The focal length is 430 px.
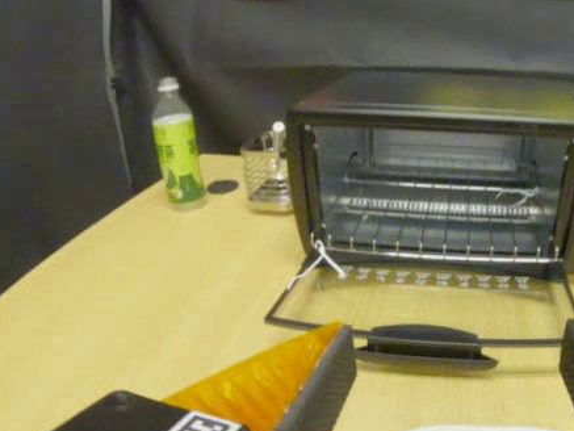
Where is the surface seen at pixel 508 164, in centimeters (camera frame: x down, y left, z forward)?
(-7.9, -30.2, 52.9)

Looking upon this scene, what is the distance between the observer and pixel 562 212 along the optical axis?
0.336 meters

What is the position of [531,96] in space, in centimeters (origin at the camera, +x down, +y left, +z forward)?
(-14.2, -24.4, 37.3)

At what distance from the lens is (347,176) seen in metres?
0.523

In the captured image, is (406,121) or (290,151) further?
(290,151)

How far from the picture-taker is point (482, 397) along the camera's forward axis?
28.0cm

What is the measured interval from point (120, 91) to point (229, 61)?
0.312 meters

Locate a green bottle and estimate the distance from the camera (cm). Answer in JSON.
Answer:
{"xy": [177, 146], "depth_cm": 58.8}

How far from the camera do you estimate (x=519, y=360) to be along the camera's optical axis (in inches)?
11.87

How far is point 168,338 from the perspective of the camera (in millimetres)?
399

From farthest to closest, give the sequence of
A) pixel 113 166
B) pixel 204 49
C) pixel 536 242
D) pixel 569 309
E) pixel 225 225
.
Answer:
pixel 113 166, pixel 204 49, pixel 225 225, pixel 536 242, pixel 569 309

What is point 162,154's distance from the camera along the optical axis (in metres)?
0.597

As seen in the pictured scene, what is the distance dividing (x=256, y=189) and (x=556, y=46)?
0.571 m

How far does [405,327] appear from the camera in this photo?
31.1 centimetres

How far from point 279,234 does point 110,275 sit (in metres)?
0.231

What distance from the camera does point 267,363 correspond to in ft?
0.418

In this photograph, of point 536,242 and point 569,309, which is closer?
point 569,309

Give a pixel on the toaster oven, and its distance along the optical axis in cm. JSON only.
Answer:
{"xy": [465, 167], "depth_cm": 55.1}

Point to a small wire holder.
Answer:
(263,171)

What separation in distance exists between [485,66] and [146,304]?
2.175ft
